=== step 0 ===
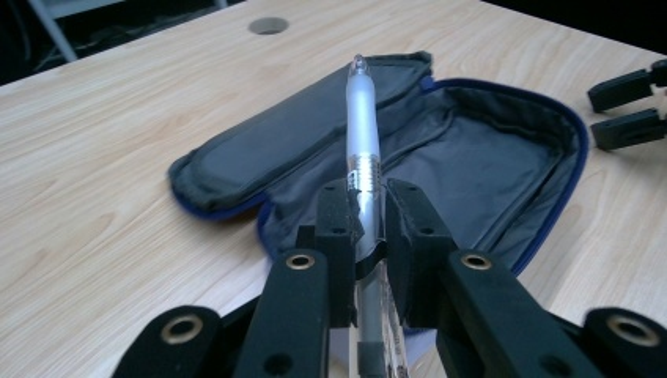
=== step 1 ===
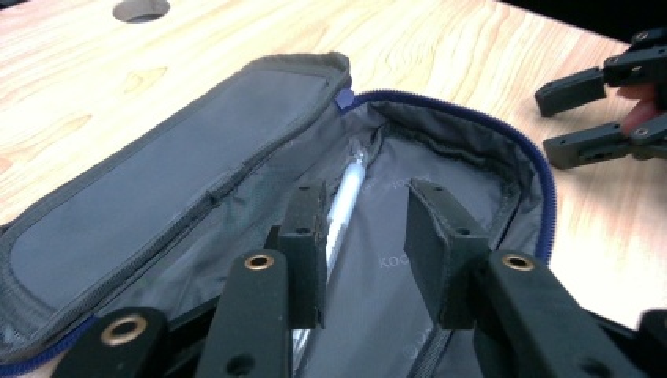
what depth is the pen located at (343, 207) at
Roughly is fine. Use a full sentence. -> The distance between the lens and the pen located at (343, 207) is 8 inches.
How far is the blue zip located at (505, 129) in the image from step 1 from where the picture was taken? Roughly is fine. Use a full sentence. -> The distance between the lens and the blue zip located at (505, 129) in the image from step 1 is 7 inches.
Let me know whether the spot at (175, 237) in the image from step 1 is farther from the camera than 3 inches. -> yes
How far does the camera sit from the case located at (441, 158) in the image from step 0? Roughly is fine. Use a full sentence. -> From the lens, the case located at (441, 158) in the image from step 0 is about 10 inches away.
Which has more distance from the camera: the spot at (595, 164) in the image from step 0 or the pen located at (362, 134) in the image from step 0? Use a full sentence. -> Between the pen located at (362, 134) in the image from step 0 and the spot at (595, 164) in the image from step 0, the greater distance from the camera belongs to the spot at (595, 164) in the image from step 0.
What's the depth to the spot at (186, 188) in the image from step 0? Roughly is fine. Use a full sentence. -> In camera coordinates, the spot at (186, 188) in the image from step 0 has a depth of 9 inches.
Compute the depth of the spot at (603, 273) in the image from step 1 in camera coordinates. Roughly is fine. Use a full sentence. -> The photo places the spot at (603, 273) in the image from step 1 at a depth of 7 inches.
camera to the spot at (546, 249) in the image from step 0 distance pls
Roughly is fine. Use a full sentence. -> The distance between the lens and the spot at (546, 249) in the image from step 0 is 8 inches.
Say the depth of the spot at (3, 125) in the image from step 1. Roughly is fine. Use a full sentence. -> The photo places the spot at (3, 125) in the image from step 1 at a depth of 9 inches.
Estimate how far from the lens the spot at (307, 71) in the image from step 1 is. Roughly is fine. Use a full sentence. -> Relative to the camera, the spot at (307, 71) in the image from step 1 sits at a depth of 9 inches.
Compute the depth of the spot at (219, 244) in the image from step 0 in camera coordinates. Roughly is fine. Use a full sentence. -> The z-distance from the camera to the spot at (219, 244) in the image from step 0 is 9 inches.
